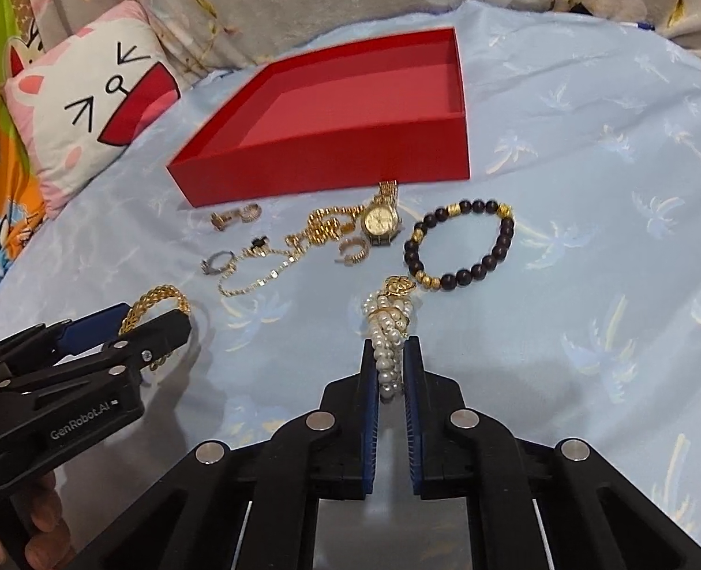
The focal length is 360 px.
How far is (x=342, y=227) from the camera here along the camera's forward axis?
0.225m

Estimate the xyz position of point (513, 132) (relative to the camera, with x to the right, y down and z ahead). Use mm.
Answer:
(127, -121, 243)

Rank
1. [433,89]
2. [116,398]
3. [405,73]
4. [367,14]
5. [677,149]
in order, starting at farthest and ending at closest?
[367,14] → [405,73] → [433,89] → [677,149] → [116,398]

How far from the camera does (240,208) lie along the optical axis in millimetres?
275

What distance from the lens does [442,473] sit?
6.2 centimetres

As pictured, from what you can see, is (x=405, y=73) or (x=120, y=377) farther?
(x=405, y=73)

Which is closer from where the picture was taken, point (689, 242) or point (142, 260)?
point (689, 242)

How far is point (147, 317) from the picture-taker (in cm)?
22.6

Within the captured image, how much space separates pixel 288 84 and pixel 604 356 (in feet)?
1.511

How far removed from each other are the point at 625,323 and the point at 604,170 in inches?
4.88

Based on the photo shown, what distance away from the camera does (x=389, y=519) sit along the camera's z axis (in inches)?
4.54

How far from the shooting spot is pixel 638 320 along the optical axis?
0.128 meters

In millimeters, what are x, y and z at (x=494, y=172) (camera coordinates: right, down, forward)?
(96, -76, 220)

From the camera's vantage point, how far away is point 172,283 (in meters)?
0.242

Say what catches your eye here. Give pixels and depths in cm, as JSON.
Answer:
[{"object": "gold ear cuff", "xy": [354, 252], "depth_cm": 21.0}]

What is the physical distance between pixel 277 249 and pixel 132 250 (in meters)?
0.171

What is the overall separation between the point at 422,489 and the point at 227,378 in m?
0.140

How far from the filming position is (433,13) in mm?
439
